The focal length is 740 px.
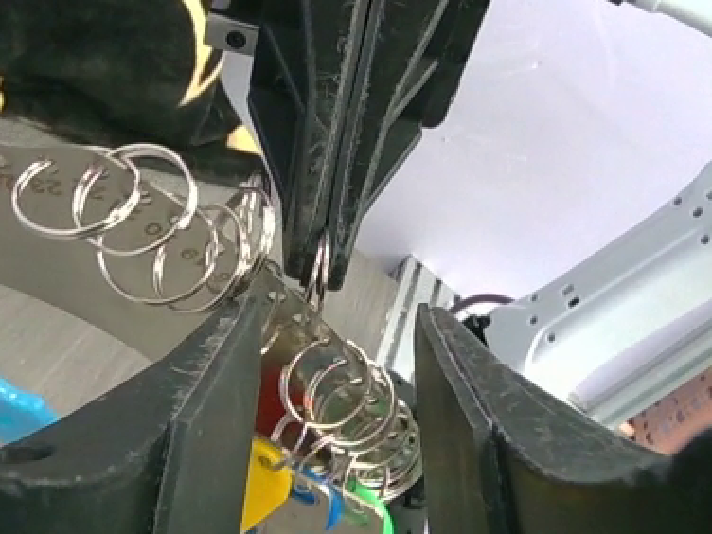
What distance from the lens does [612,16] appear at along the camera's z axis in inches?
27.43

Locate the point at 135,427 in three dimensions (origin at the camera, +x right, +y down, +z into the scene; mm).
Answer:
(-25, 18, 84)

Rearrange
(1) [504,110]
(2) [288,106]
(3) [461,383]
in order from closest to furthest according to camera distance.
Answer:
(3) [461,383]
(2) [288,106]
(1) [504,110]

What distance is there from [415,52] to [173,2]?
1.471 ft

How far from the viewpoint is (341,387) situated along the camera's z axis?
172 mm

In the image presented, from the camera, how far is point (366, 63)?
0.170m

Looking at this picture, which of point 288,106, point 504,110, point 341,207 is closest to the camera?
point 341,207

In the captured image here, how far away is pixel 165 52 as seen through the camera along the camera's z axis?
0.583 meters

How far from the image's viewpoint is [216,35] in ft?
0.724

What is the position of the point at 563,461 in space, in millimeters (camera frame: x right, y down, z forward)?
(20, 19, 73)

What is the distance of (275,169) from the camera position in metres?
0.193

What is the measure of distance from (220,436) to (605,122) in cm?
72.3

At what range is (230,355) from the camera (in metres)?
0.114

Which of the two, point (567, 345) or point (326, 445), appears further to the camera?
point (567, 345)

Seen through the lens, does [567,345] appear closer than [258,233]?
No

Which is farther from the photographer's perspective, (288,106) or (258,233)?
(288,106)

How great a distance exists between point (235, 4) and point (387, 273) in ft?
2.203

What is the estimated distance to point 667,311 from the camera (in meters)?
0.458

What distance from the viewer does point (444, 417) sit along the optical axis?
106 mm

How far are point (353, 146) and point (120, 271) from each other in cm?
5.9

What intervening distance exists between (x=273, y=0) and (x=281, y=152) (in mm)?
42

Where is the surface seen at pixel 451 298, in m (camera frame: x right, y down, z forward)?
(0.111, 0.036, 0.867)

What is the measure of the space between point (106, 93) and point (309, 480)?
499mm
